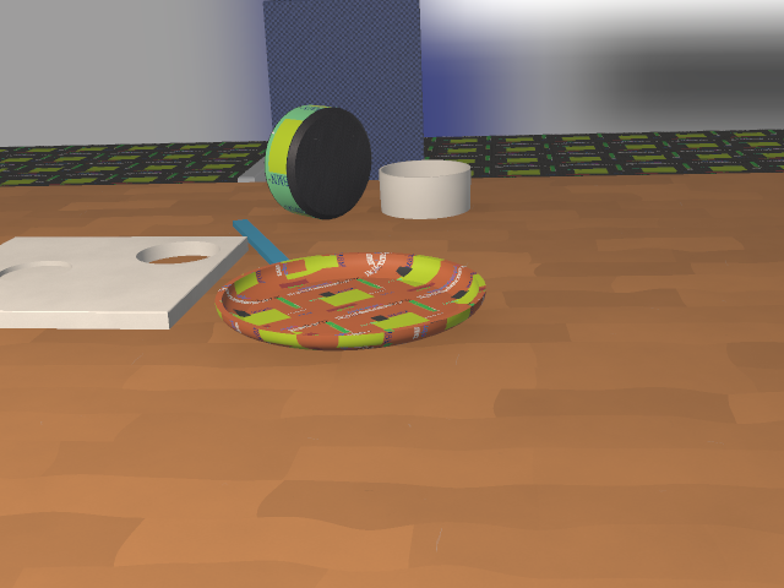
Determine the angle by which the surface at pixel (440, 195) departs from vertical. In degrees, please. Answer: 1°
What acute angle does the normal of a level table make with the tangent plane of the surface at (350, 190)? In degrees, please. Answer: 0°
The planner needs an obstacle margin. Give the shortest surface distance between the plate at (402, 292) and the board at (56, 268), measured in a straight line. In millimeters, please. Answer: 24 millimetres
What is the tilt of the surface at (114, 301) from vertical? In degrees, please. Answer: 90°
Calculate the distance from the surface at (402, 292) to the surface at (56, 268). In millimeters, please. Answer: 231 millimetres
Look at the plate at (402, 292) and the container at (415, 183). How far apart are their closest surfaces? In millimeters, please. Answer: 148 millimetres
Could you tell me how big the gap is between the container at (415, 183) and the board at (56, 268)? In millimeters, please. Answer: 129 millimetres
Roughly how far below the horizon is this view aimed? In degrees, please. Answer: 18°
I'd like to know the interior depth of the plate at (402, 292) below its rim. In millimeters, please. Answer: 12 millimetres
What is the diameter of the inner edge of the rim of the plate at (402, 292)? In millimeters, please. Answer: 140 millimetres
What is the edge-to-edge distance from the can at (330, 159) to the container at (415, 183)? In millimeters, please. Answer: 6 millimetres
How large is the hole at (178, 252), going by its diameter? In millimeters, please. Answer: 55 millimetres
